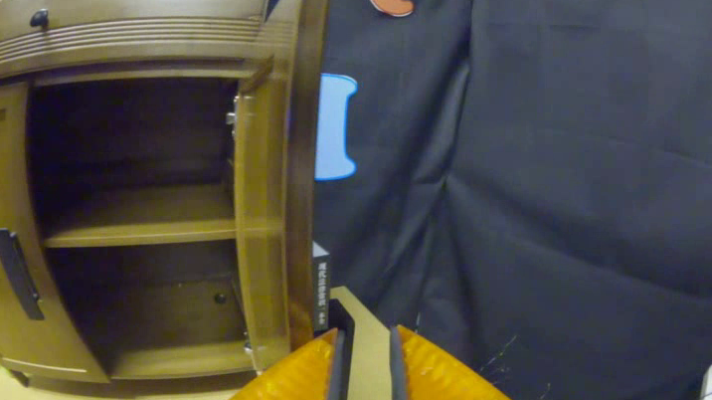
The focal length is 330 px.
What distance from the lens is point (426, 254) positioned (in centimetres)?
89.1

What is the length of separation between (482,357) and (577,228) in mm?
440

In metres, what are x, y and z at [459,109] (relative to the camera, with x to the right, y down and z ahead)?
(0.279, -0.276, 0.798)

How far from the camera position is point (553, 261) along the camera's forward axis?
560 millimetres

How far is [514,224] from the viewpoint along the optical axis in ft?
2.15

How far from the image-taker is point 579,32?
493 mm

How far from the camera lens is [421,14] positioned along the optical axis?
727 mm

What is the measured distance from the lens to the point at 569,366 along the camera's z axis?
48.1cm

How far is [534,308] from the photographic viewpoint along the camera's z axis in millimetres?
582

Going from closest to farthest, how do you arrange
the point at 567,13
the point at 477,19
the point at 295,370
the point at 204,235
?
the point at 295,370
the point at 204,235
the point at 567,13
the point at 477,19

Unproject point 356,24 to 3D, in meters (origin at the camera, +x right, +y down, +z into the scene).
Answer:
(-0.001, -0.489, 0.678)

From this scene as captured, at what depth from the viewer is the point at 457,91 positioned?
2.576ft

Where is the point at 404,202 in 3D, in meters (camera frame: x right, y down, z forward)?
(0.128, 0.008, 0.842)

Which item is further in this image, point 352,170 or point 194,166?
point 352,170

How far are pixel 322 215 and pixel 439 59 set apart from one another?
1.808ft

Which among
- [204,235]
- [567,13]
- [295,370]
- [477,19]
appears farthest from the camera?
[477,19]

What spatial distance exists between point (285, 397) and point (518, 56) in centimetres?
84.4

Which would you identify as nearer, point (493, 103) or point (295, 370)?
point (295, 370)

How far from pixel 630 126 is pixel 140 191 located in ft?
2.89

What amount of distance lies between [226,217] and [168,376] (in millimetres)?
298

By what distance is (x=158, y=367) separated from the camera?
13.93 inches

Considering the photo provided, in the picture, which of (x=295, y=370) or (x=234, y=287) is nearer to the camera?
(x=295, y=370)

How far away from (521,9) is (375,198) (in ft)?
2.32
